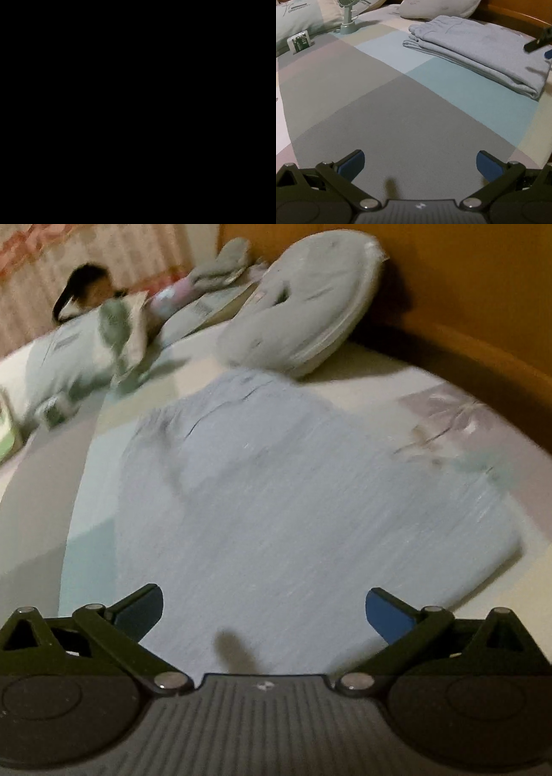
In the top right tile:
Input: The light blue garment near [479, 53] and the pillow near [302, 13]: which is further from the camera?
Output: the pillow
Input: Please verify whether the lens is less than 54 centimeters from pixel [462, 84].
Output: yes
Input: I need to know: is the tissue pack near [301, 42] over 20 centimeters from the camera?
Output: yes
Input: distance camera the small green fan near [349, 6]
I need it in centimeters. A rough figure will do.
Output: 53 centimeters
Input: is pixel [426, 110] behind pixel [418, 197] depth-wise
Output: yes
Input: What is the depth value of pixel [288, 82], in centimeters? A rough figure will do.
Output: 36 centimeters
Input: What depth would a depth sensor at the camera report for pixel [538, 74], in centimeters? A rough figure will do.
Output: 28 centimeters
